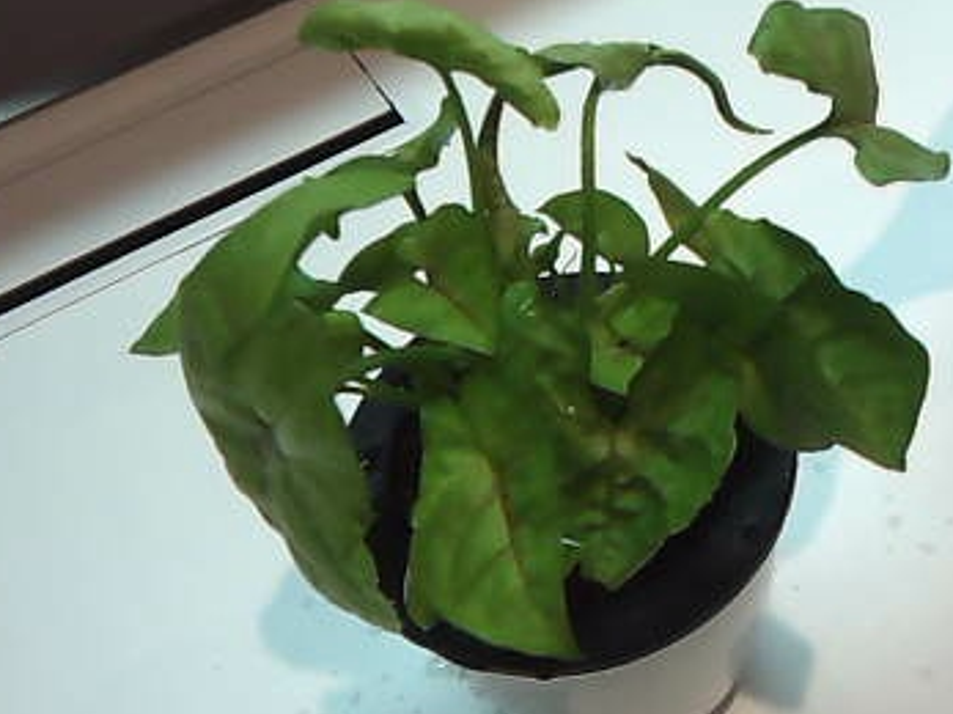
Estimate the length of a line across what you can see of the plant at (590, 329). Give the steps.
Real span ≈ 17.3 cm
Opposite edges: (146, 329), (904, 329)
Span in pixels = 904 − 146 = 758 px
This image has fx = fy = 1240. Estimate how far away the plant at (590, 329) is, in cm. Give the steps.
Distance = focal length × real span ÷ span in pixels = 1240 × 17.3 ÷ 758 = 28.3 cm
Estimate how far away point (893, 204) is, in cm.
57.2
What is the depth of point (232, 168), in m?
0.64
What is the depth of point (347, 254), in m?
0.60
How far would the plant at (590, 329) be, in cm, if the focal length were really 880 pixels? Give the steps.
Distance = focal length × real span ÷ span in pixels = 880 × 17.3 ÷ 758 = 20.1 cm
